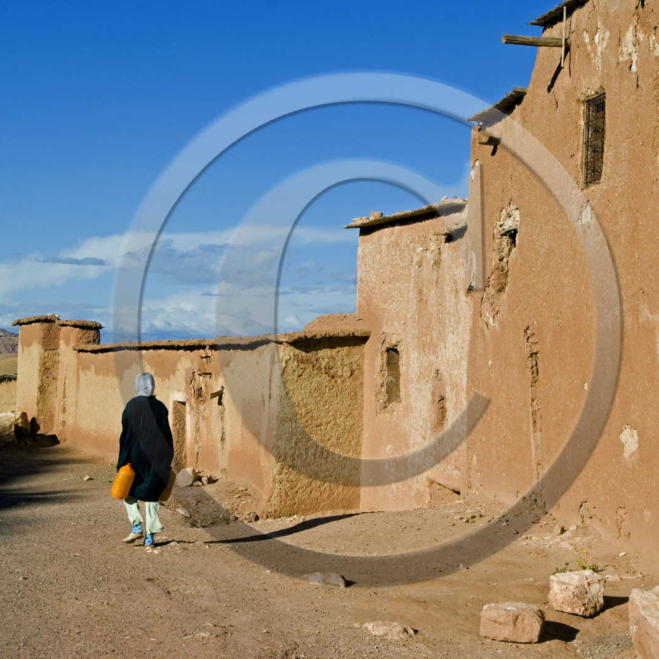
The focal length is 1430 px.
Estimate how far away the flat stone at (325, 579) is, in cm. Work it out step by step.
Edges: (300, 578), (345, 584)
True size ~ 33.6 cm
Apparent size = sqrt((345 - 300)**2 + (584 - 578)**2) = 45 px
Depth = focal length * true size / apparent size = 1430 * 33.6 / 45 = 1067.7 cm
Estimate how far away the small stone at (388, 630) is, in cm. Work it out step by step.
Edges: (362, 626), (415, 634)
True size ~ 32.2 cm
Apparent size = sqrt((415 - 362)**2 + (634 - 626)**2) = 54 px
Depth = focal length * true size / apparent size = 1430 * 32.2 / 54 = 852.7 cm
